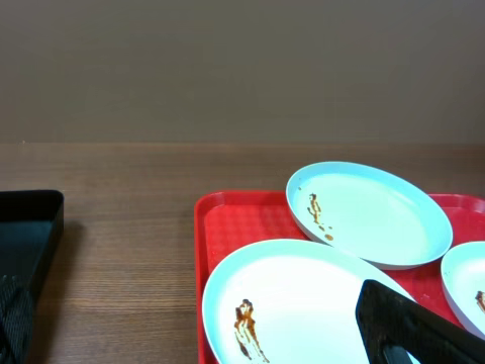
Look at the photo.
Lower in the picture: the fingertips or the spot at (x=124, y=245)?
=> The fingertips.
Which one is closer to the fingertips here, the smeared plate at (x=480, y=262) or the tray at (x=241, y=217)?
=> The tray.
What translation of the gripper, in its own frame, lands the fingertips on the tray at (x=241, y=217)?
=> 5.9 cm right, then 14.8 cm down, then 28.0 cm forward.
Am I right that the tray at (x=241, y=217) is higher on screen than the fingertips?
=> Yes.
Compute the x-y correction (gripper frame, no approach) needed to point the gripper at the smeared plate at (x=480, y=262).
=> 30.2 cm right, then 15.3 cm down.
